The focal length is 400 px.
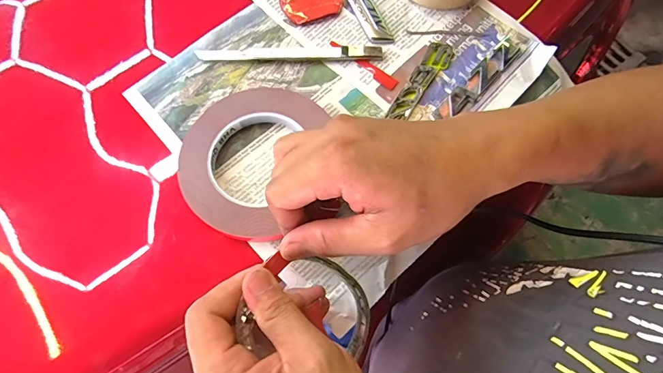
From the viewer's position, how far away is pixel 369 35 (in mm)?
364

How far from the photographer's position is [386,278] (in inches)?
12.10

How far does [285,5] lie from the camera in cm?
37.1

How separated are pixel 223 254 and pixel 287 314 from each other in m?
0.094

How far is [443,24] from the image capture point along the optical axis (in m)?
0.372

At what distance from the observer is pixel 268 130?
1.088 feet

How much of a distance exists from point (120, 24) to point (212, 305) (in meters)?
0.296

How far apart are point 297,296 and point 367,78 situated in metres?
0.198

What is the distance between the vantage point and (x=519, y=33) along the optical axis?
0.367m

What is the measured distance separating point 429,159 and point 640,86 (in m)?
0.174

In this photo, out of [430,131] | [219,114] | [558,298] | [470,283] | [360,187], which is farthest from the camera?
[470,283]

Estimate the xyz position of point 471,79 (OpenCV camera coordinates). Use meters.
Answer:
(0.124, -0.095, 0.348)

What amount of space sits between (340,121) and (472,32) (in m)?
0.213

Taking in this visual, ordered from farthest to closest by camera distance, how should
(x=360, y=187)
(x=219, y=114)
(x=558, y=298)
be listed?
(x=219, y=114) > (x=558, y=298) > (x=360, y=187)

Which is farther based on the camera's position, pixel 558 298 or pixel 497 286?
pixel 497 286

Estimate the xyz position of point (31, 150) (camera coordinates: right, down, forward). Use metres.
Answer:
(-0.242, -0.029, 0.322)

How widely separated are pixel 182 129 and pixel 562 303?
0.313 meters

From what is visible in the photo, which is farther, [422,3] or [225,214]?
[422,3]

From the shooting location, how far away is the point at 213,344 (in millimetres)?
209

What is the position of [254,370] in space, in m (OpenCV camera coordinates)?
(-0.040, 0.095, 0.208)

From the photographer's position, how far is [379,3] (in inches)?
14.85

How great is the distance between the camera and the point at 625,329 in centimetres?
21.7
